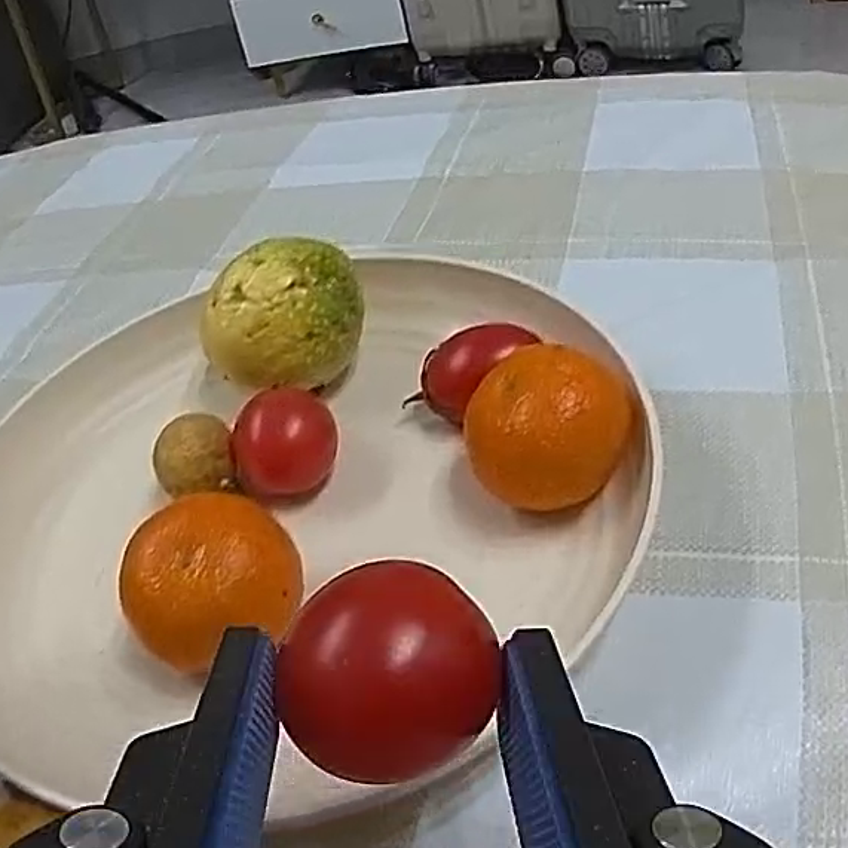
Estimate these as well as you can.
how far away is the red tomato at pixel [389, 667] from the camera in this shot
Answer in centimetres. 11.1
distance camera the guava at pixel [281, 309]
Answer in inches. 10.1
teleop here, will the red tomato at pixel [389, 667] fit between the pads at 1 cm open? No
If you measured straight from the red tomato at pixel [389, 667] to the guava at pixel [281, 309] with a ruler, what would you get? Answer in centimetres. 16.3
